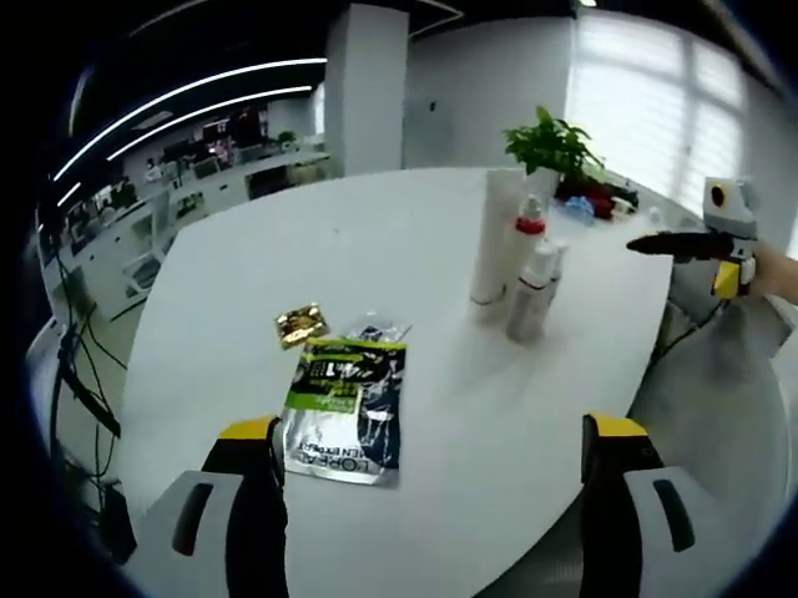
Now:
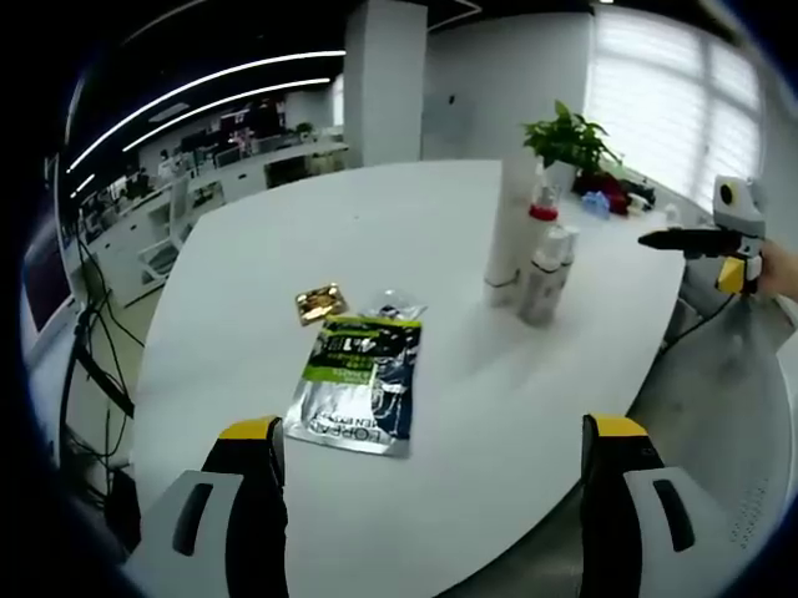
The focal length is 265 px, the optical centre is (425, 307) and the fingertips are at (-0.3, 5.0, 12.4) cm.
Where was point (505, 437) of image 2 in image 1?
[497, 461]
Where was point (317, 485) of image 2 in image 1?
[307, 515]
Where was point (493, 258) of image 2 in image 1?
[478, 274]
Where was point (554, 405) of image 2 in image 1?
[545, 424]
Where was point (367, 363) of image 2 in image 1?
[351, 389]
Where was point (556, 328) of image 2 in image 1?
[545, 343]
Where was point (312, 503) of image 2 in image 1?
[305, 532]
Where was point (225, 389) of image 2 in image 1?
[208, 416]
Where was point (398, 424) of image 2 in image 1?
[386, 452]
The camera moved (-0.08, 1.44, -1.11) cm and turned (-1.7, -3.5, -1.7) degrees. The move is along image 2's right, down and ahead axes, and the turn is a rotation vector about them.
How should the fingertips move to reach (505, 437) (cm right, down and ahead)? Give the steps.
Match in image 1: (497, 461)
Lens distortion: too large to triangulate
Depth by eye ≈ 20.5 cm
Right of the camera ≈ 7.0 cm
Down from the camera ≈ 11.5 cm
Offset = (right, down, depth) - fingertips = (7.0, 11.5, 20.5) - (-0.3, 5.0, 12.4) = (7.3, 6.5, 8.1) cm
Between the fingers? no
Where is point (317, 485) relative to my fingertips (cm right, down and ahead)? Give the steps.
Match in image 1: (307, 515)
Lens distortion: too large to triangulate
Depth by eye ≈ 16.5 cm
Right of the camera ≈ -8.8 cm
Down from the camera ≈ 14.4 cm
Offset = (right, down, depth) - fingertips = (-8.8, 14.4, 16.5) - (-0.3, 5.0, 12.4) = (-8.5, 9.4, 4.1) cm
Between the fingers? no
